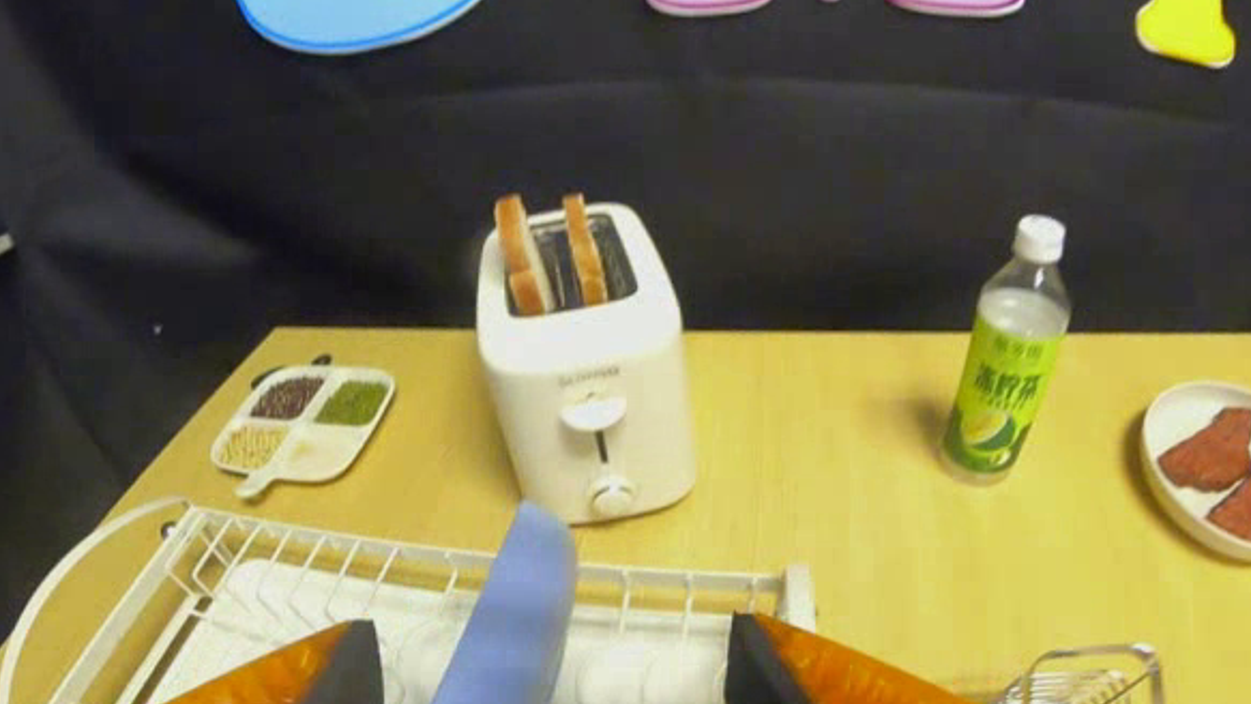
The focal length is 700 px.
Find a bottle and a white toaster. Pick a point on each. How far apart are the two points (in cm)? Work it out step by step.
Bottle: pixel (1022, 299), depth ≈ 35.0 cm
White toaster: pixel (584, 363), depth ≈ 38.2 cm
Offset across the image ≈ 26.4 cm
Depth offset = 38.2 − 35.0 = 3.2 cm
Straight-line distance = √(offset across the image² + depth offset²) = √(26.4² + 3.2²) = 26.6 cm
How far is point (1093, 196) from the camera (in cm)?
53.7
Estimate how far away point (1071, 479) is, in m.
0.410
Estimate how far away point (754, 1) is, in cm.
49.1
